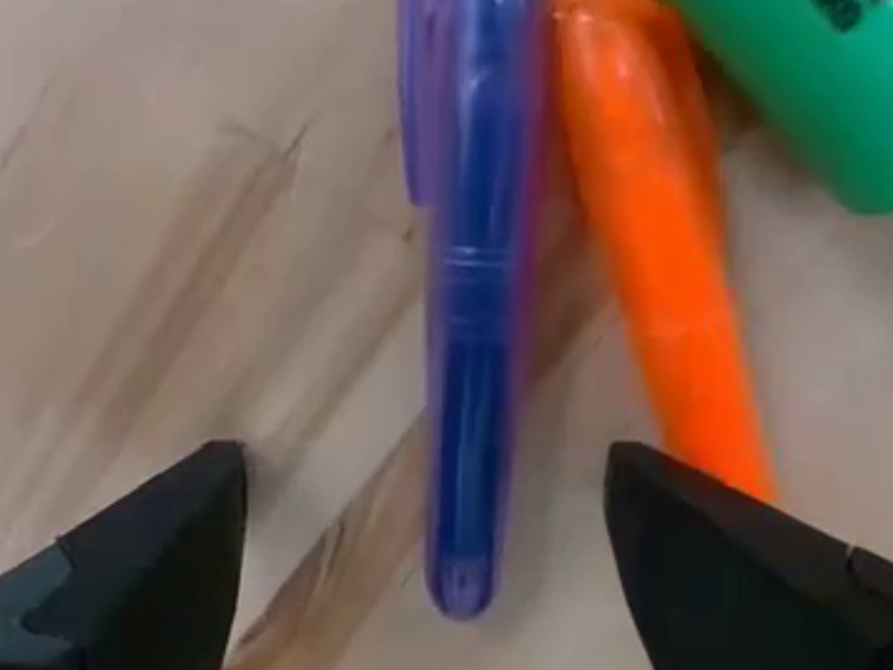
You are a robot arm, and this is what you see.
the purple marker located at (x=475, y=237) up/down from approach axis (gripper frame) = 1.4 inches up
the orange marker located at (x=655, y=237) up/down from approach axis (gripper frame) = 1.4 inches up
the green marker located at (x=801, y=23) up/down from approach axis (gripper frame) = 2.3 inches up
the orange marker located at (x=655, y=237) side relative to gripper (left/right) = right
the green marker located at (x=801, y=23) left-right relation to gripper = right
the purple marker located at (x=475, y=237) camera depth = 3.4 inches
